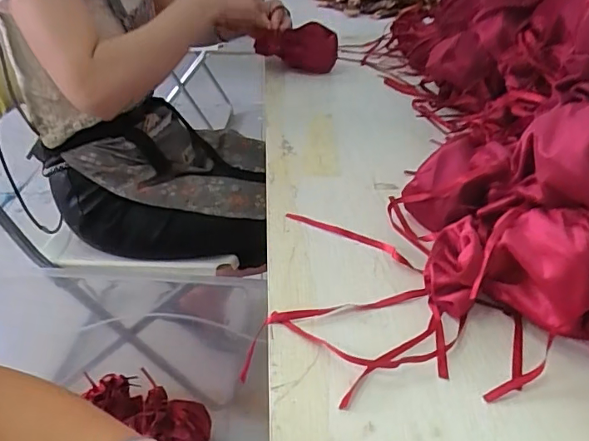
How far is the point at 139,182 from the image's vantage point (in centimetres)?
90.3

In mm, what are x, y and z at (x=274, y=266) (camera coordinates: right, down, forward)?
(-17, 41, 446)

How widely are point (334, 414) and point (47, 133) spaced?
734 millimetres

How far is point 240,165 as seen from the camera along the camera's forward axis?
106.1cm

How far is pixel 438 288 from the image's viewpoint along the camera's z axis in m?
0.397

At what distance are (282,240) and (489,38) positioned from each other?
1.196 feet

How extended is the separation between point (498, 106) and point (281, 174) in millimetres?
281

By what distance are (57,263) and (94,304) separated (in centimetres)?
10.1

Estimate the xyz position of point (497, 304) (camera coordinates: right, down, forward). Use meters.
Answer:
(0.161, 0.067, 0.402)

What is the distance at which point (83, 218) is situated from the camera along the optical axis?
0.888 metres

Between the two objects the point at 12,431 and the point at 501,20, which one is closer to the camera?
the point at 12,431

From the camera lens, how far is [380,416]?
0.324 meters

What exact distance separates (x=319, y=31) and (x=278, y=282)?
0.570 m

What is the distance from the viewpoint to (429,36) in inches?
34.38

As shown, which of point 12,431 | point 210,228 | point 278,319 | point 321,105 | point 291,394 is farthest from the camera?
point 210,228

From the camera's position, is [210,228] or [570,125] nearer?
[570,125]

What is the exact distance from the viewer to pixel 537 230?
1.213ft

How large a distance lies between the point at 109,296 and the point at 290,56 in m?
0.556

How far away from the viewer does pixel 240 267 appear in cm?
94.1

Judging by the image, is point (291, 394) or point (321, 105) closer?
point (291, 394)

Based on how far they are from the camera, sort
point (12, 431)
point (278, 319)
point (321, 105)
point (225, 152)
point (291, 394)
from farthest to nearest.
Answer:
point (225, 152) → point (321, 105) → point (278, 319) → point (291, 394) → point (12, 431)

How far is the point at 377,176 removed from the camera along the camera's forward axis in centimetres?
58.6

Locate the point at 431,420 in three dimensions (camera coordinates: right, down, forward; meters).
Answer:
(0.087, 0.127, 0.322)
